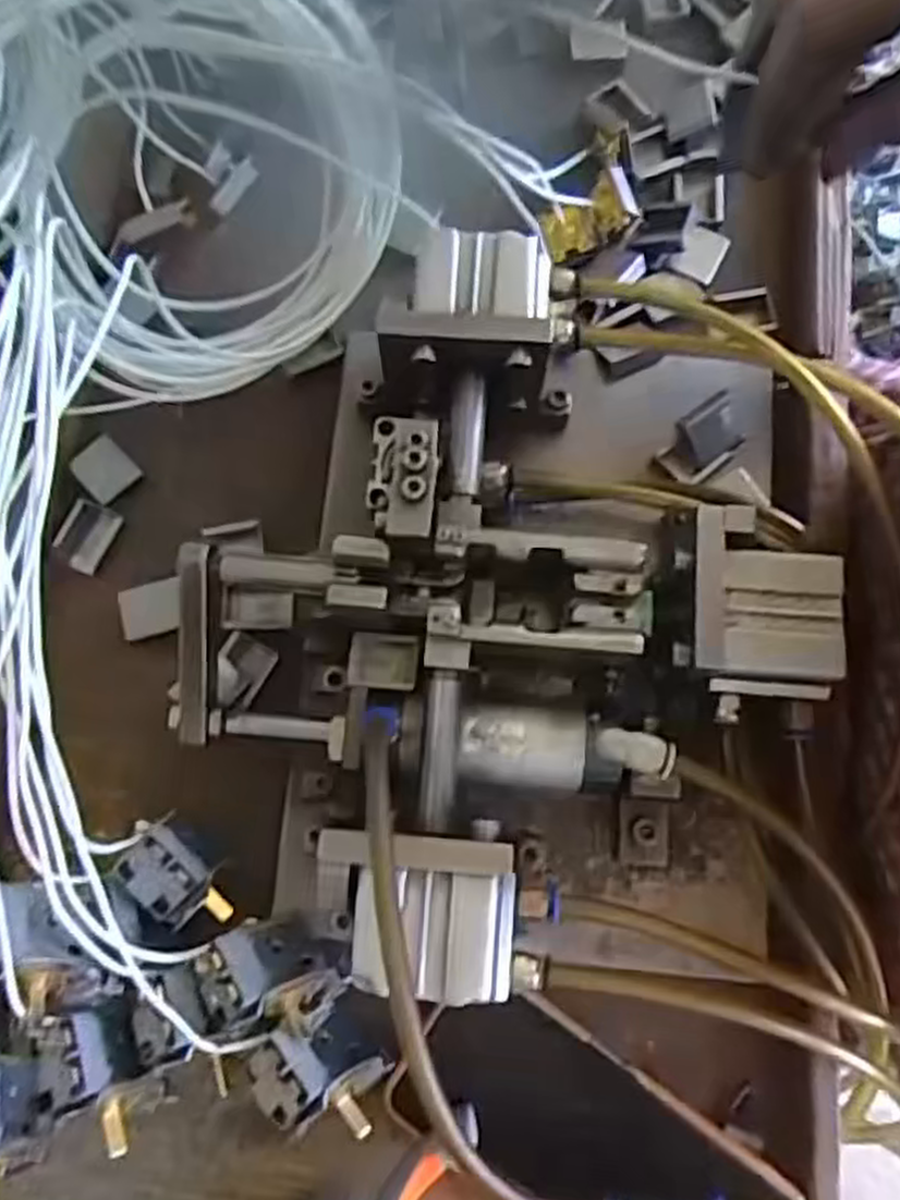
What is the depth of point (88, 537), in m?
0.432
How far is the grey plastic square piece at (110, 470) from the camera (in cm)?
43.9
